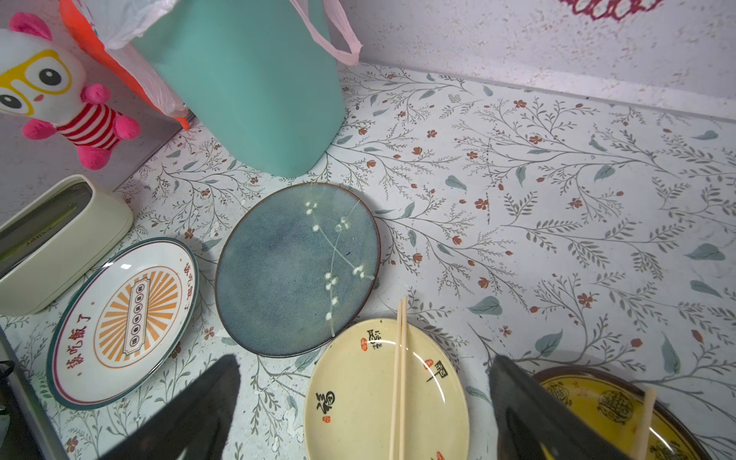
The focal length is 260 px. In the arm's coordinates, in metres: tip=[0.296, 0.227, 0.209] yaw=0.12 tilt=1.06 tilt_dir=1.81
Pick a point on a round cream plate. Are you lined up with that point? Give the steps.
Round cream plate: at (351, 384)
Where the gripper would land if it went straight down: (405, 394)
Error right in the image ≈ -0.056 m
Error up in the image ≈ 0.009 m
Image right, in the arm's axes = (cos(yaw), sin(yaw)) = (cos(0.12), sin(0.12)) = (0.993, 0.120)
Image up, in the arm's axes = (-sin(yaw), cos(yaw)) = (-0.120, 0.993)
Move = error right × image right + error up × image up = -0.056 × (0.993, 0.120) + 0.009 × (-0.120, 0.993) = (-0.057, 0.002) m
Goal = tip + move = (0.296, 0.227) + (-0.057, 0.002) = (0.239, 0.229) m
Distance to move = √((-0.057)² + 0.002²) = 0.057 m
Lined up (within 0.02 m)? 0.057 ≥ 0.02, so no
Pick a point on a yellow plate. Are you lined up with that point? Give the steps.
Yellow plate: at (602, 398)
Where the gripper would land if it went straight down: (405, 394)
Error right in the image ≈ 0.167 m
Error up in the image ≈ -0.002 m
Image right, in the arm's axes = (cos(yaw), sin(yaw)) = (cos(0.12), sin(0.12)) = (0.993, 0.120)
Image up, in the arm's axes = (-sin(yaw), cos(yaw)) = (-0.120, 0.993)
Move = error right × image right + error up × image up = 0.167 × (0.993, 0.120) + (-0.002) × (-0.120, 0.993) = (0.166, 0.018) m
Goal = tip + move = (0.296, 0.227) + (0.166, 0.018) = (0.462, 0.245) m
Distance to move = √(0.166² + 0.018²) = 0.167 m
Lined up (within 0.02 m)? 0.167 ≥ 0.02, so no
